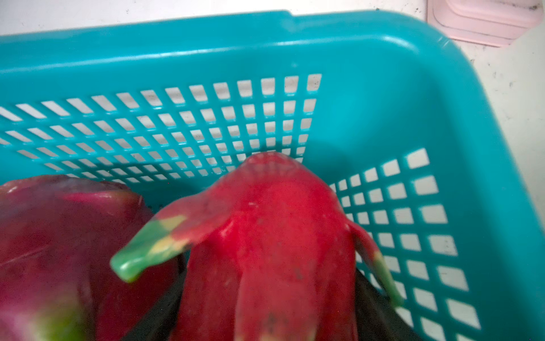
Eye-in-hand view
Estimate the camera's range to the dragon fruit at (265, 221). Answer: 7.0 centimeters
What's the depth of the spot at pixel (215, 230) in this frame? Answer: 6.9 centimeters
How far from the camera would you say the basket at (383, 73) is? Answer: 7.9 centimeters
Which is nearer in depth, the spot at pixel (167, 327) or the spot at pixel (214, 155)? Answer: the spot at pixel (167, 327)
camera to the spot at pixel (287, 127) distance pls Answer: 11.2 centimeters
Report the depth value at the spot at pixel (222, 23). Answer: 7.2 centimeters
What's the straight distance from the dragon fruit at (265, 221) over to the basket at (383, 73)? Answer: 7.4 centimeters
